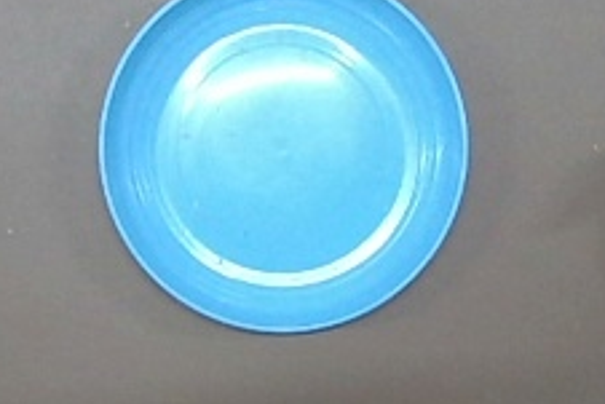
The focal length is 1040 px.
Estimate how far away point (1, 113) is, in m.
0.577
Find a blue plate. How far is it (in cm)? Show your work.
Position in the image: (282, 121)
Edges: (100, 147), (467, 147)
Span in the image = 467 − 100 = 367 px
Real span ≈ 19.9 cm
Distance = focal length × real span ÷ span in the image = 1040 × 19.9 ÷ 367 = 56.4 cm
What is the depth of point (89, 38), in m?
0.574
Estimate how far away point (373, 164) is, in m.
0.579
